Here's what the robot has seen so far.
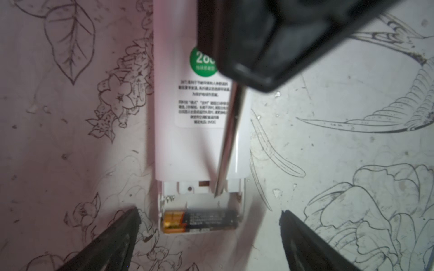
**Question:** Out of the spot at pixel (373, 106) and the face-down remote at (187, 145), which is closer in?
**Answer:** face-down remote at (187, 145)

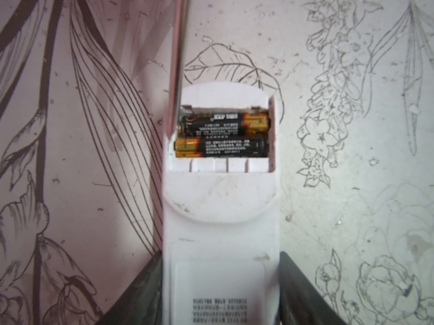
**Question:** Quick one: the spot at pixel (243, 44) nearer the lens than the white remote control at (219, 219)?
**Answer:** No

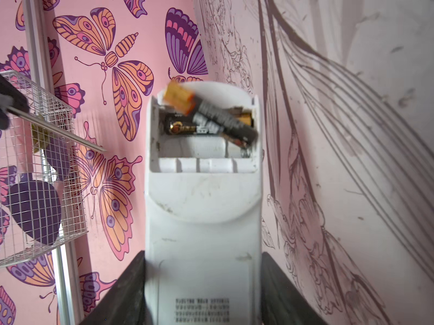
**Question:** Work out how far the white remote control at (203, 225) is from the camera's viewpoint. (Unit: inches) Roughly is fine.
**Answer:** 3

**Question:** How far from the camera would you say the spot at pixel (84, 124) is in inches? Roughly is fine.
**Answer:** 17

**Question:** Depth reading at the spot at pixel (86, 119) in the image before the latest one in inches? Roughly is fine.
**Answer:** 4

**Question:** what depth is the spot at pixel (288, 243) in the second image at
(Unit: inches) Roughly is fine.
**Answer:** 4

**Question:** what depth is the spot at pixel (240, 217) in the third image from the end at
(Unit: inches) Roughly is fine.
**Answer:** 4

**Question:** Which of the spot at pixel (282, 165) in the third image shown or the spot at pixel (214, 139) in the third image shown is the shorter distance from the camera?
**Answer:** spot at pixel (214, 139) in the third image shown

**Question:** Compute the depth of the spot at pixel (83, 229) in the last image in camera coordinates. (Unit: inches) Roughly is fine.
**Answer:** 15

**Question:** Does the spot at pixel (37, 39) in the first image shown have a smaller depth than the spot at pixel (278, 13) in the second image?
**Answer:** Yes

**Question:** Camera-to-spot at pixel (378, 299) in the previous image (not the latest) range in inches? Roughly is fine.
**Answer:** 4

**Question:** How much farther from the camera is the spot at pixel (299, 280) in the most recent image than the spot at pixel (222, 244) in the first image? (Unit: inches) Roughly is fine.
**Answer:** 3

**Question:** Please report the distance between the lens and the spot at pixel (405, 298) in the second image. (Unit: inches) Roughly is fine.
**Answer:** 4

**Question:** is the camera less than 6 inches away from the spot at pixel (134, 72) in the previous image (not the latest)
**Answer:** Yes

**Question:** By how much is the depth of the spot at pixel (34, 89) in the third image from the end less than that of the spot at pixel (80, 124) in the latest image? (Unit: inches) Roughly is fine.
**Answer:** 14

